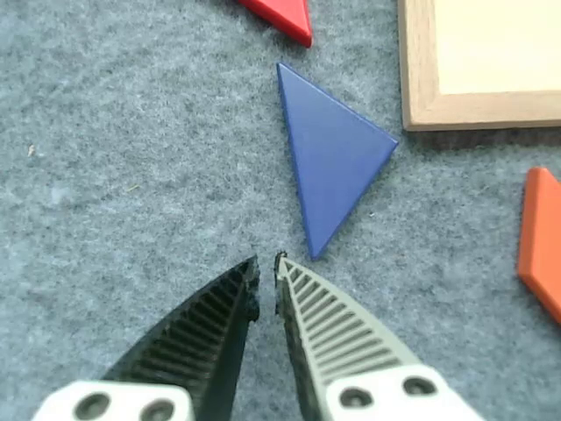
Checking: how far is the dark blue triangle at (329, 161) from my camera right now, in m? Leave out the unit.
0.126
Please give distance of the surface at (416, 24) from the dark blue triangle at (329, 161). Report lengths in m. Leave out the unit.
0.053
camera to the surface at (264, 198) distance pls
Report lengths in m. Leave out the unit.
0.135
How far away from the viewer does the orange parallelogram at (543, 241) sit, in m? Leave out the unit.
0.121
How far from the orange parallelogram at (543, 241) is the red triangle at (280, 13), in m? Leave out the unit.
0.109
